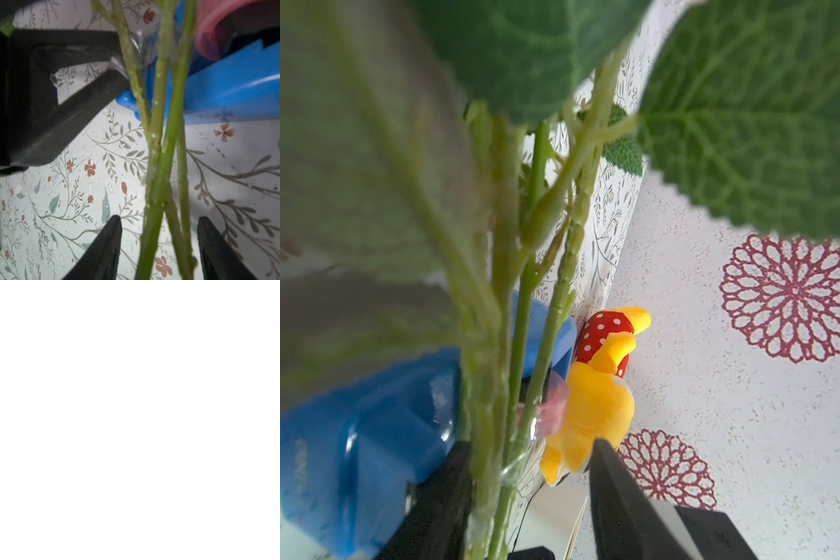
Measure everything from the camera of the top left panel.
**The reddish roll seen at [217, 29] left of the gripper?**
No

